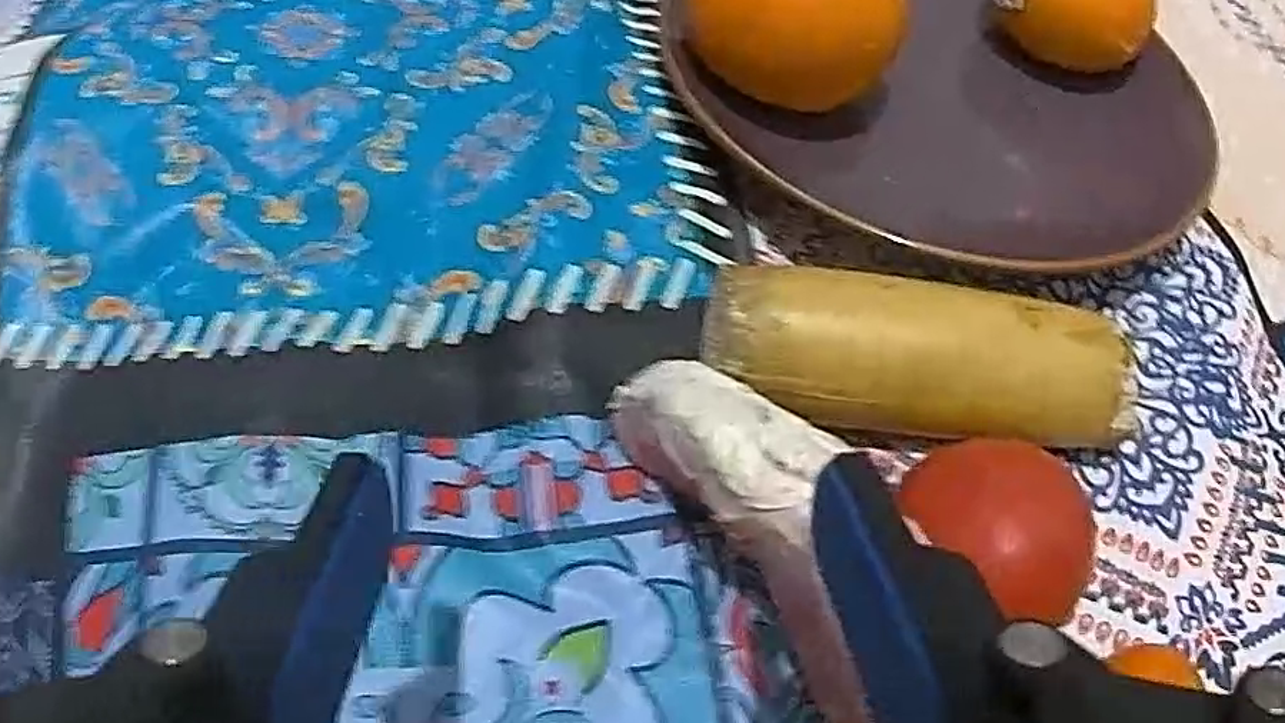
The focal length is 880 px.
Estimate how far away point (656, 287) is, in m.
0.230
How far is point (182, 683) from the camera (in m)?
0.067
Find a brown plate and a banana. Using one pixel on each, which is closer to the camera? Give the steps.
Brown plate: pixel (981, 155), depth ≈ 25.8 cm
Banana: pixel (886, 353), depth ≈ 19.2 cm
Compare the depths: 19.2 < 25.8
Answer: banana
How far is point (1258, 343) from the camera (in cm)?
21.8
